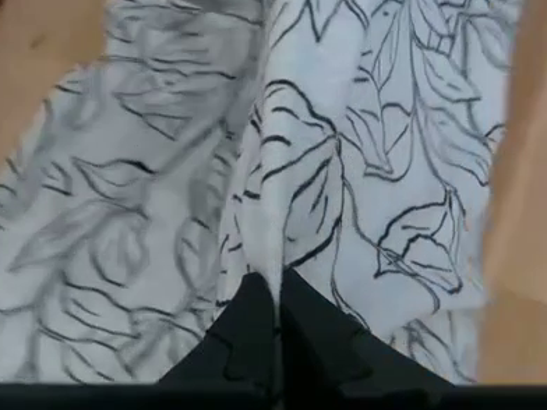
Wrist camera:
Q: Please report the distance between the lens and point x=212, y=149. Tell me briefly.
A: Approximately 25.0 cm.
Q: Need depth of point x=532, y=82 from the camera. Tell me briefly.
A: Approximately 26.1 cm.
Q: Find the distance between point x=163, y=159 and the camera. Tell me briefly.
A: About 24.9 cm from the camera.
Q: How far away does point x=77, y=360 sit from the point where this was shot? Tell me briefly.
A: The camera is 22.7 cm from point x=77, y=360.
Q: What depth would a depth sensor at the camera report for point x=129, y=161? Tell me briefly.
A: I'd estimate 24.9 cm.
